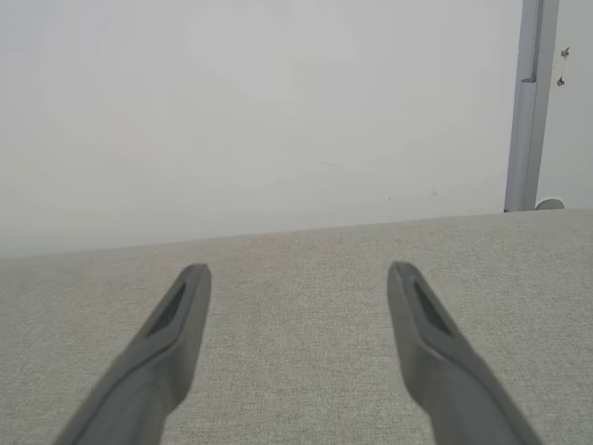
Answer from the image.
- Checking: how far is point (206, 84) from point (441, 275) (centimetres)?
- Estimated: 39.2 cm.
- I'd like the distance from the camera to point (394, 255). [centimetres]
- Close to 42.7 cm.
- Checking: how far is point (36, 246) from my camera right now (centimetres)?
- It's 71.3 cm away.
